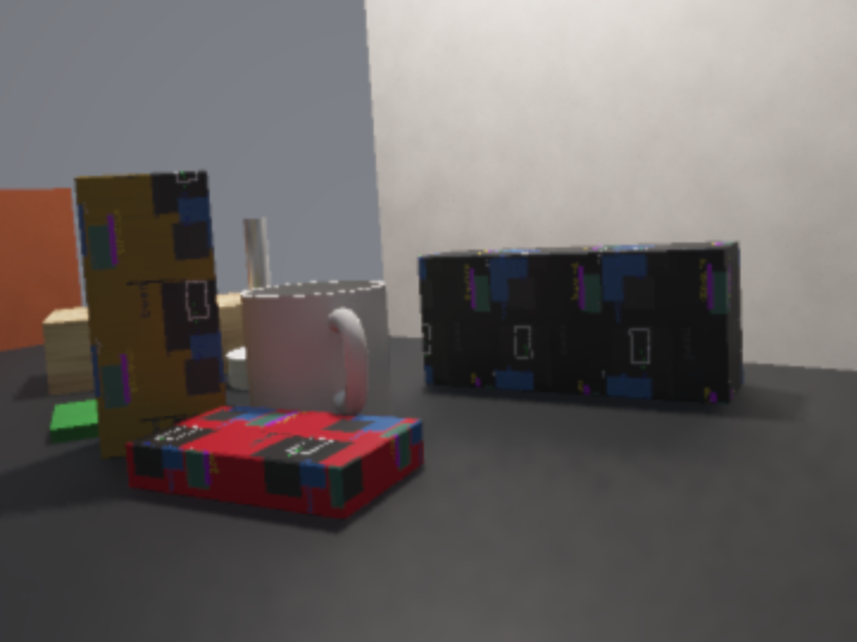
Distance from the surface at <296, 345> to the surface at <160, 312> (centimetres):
6.3 cm
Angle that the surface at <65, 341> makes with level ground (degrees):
90°
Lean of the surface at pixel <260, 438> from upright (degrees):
90°
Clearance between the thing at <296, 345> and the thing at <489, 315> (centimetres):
5.0 cm
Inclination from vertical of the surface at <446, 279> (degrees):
0°
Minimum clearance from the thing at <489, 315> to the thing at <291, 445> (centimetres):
12.9 cm
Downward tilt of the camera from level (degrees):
8°
